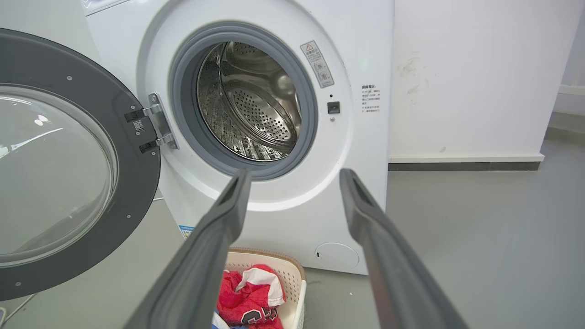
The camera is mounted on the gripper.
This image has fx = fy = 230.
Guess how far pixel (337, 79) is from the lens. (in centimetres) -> 40.2 cm.
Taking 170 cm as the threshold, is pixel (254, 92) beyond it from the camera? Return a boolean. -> False
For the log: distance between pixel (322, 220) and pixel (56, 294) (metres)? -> 0.950 m.
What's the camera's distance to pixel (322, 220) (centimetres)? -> 54.6 cm.
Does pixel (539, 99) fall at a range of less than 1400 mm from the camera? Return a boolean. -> True
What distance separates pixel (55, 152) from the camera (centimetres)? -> 39.2 cm.
